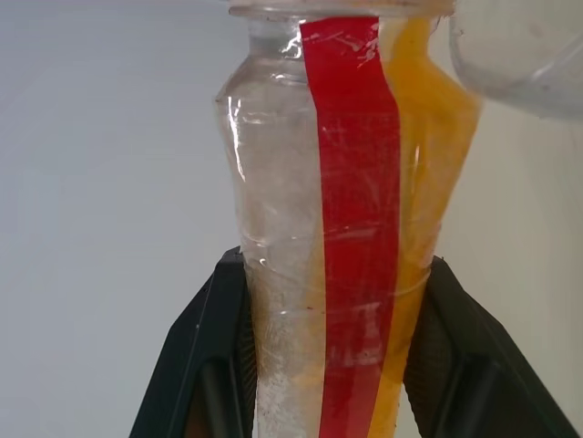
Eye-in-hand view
Q: Tell me the distance between the camera and point column 370, row 367.
A: 7.2 cm.
Q: Tell me the distance between the camera and point column 318, row 404.
A: 7.7 cm.
Q: Tell me the distance between the camera and point column 432, row 318.
A: 6.4 cm.
Q: Tell me the distance between the camera and the bottle at column 346, row 228.
A: 6.2 cm.
